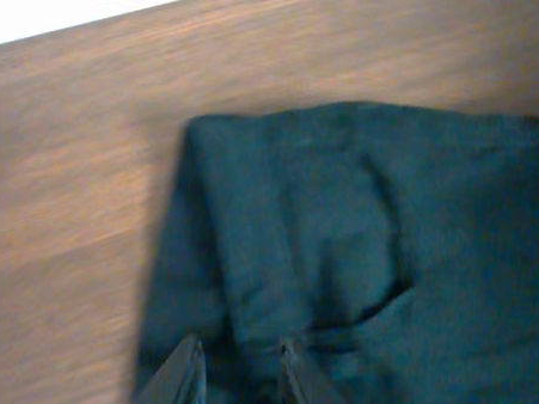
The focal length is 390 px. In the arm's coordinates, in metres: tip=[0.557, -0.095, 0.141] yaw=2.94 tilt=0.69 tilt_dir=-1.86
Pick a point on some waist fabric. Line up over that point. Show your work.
Waist fabric: pixel (400, 239)
Spot straight below the gripper: (226, 325)
Offset right in the picture: about 0.113 m
Offset up in the picture: about 0.055 m
Picture right, in the arm's axes = (cos(yaw), sin(yaw)) = (cos(2.94), sin(2.94)) = (-0.980, 0.200)
Picture up, in the arm's axes = (-sin(yaw), cos(yaw)) = (-0.200, -0.980)
Move = offset right * picture right + offset up * picture up = 0.113 * (-0.980, 0.200) + 0.055 * (-0.200, -0.980) = (-0.122, -0.031) m
New position = tip + move = (0.557, -0.095) + (-0.122, -0.031) = (0.435, -0.126) m
Distance to move = sqrt((-0.122)^2 + (-0.031)^2) = 0.126 m
Lined up before the move (within 0.02 m)? 0.126 >= 0.02, so no
